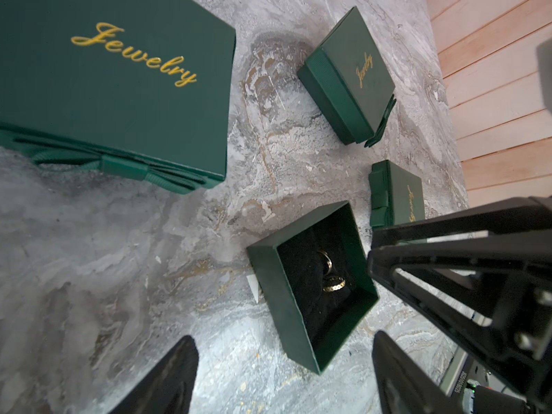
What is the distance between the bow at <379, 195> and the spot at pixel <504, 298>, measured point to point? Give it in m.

0.159 m

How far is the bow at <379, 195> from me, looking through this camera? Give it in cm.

24.6 cm

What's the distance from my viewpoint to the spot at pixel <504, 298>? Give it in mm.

95 mm

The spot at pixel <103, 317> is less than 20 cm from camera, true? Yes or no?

yes

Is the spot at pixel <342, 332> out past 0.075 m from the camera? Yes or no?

yes

